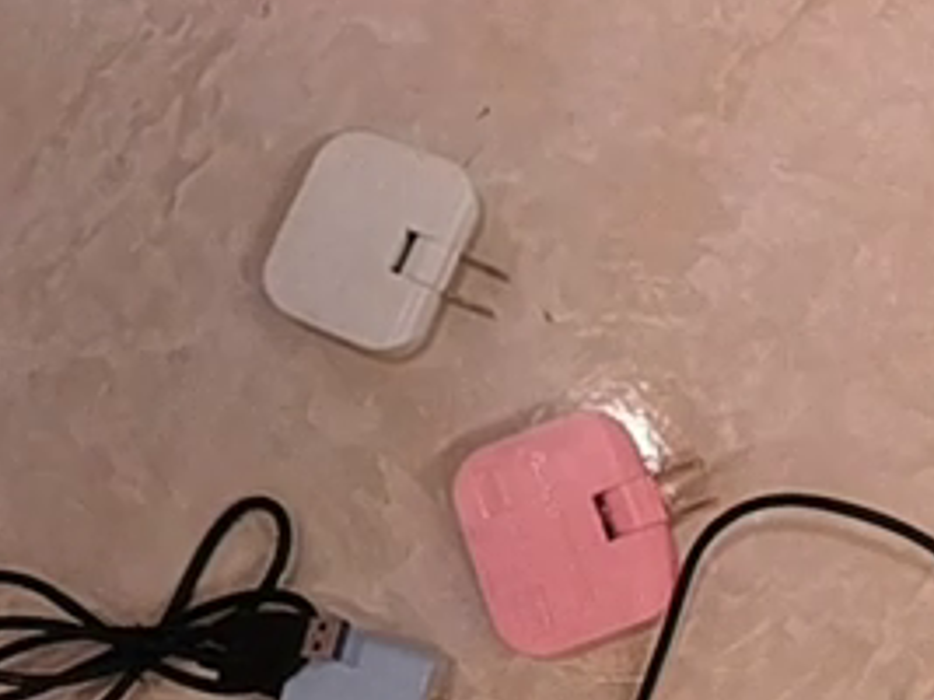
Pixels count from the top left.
**If I'm looking into the lens and want the pink charger at <561, 505> moved next to the white plug at <365, 257>, do I move it to my left or right?**
right

**To slide the white plug at <365, 257> horizontally in the image until it touches the pink charger at <561, 505>, which way does the white plug at <365, 257> move, left or right?**
right

